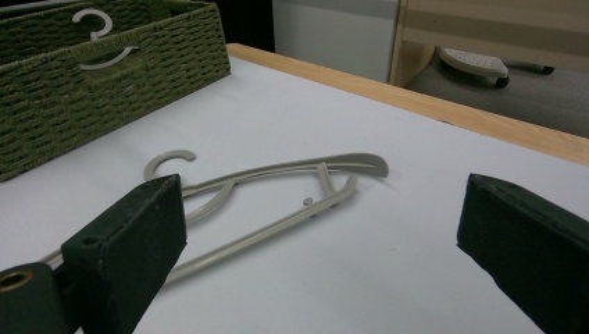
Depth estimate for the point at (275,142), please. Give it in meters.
Approximately 0.396 meters.
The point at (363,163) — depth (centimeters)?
I'd estimate 33.1 centimeters.
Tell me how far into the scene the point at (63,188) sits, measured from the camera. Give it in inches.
14.0 inches.
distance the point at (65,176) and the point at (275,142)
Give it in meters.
Just about 0.264 meters.
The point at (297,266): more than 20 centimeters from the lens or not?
Yep
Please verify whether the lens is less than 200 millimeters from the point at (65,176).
Nope
